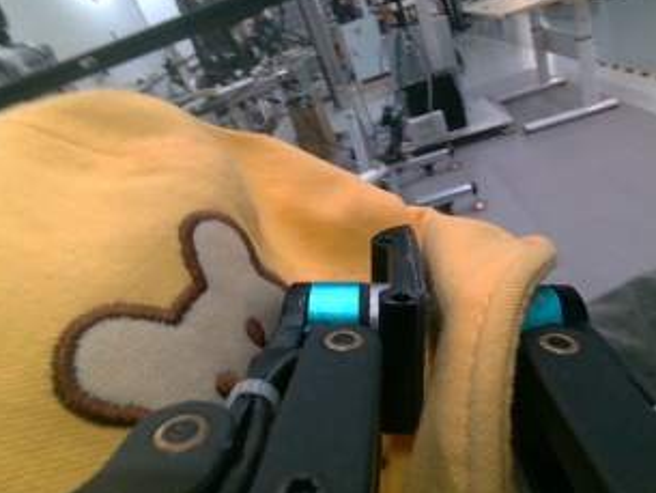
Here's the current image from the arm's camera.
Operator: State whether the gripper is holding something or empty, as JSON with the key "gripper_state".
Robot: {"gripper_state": "holding something"}
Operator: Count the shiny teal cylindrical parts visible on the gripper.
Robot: There are two shiny teal cylindrical parts visible on the gripper.
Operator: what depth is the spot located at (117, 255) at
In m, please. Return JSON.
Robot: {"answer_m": 0.13}
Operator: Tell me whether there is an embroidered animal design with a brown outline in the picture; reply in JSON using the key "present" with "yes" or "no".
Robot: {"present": "yes"}
